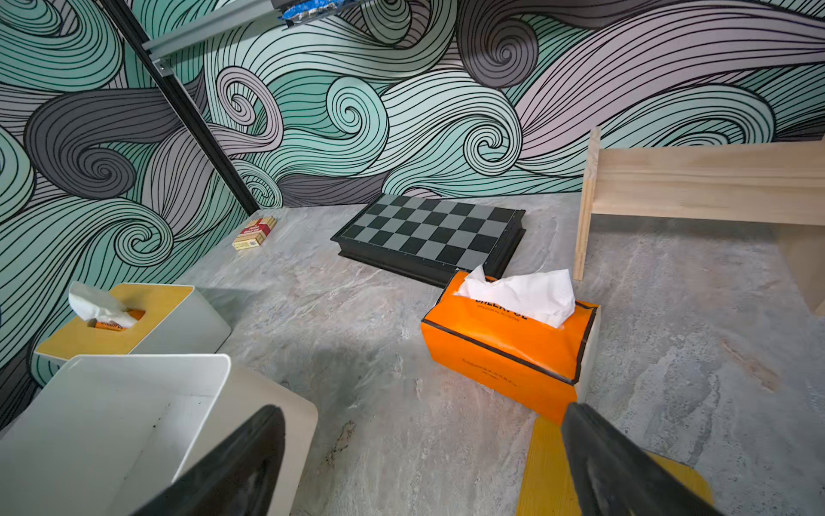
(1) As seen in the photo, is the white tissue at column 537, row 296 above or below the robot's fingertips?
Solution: above
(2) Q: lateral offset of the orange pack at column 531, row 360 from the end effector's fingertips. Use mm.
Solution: right 91
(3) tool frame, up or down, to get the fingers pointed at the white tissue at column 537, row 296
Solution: down
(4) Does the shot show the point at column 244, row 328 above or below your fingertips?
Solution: above
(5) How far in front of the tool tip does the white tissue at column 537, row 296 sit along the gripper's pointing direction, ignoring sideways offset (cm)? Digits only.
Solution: 15.9
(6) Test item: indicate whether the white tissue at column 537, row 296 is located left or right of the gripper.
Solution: right
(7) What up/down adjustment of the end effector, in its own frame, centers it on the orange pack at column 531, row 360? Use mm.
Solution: down 93
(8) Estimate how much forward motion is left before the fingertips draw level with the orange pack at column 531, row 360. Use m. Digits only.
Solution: 0.117
